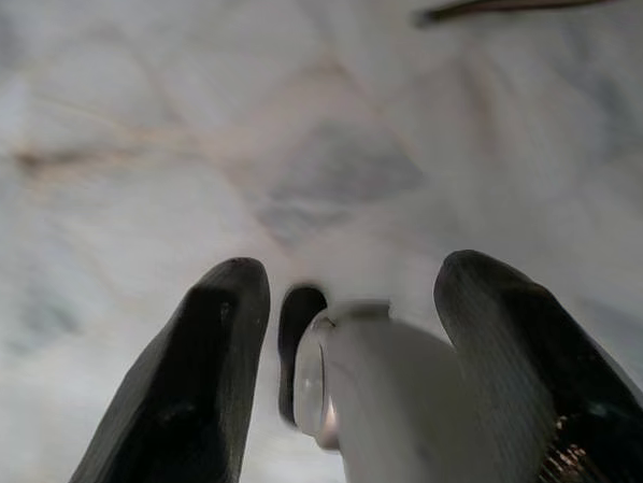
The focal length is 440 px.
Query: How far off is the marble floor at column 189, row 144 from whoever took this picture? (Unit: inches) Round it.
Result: 27 in
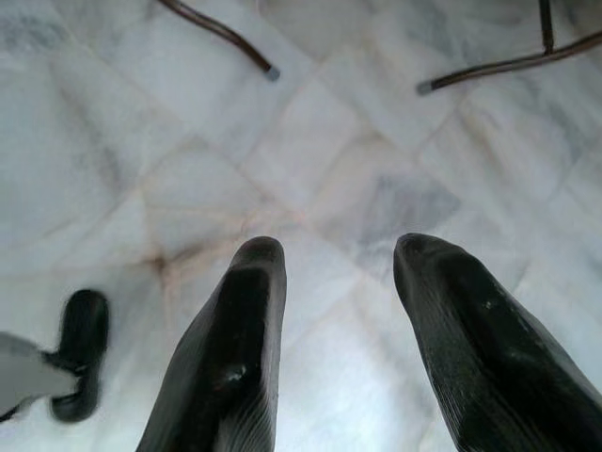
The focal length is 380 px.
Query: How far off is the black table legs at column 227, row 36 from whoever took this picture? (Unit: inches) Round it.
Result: 27 in
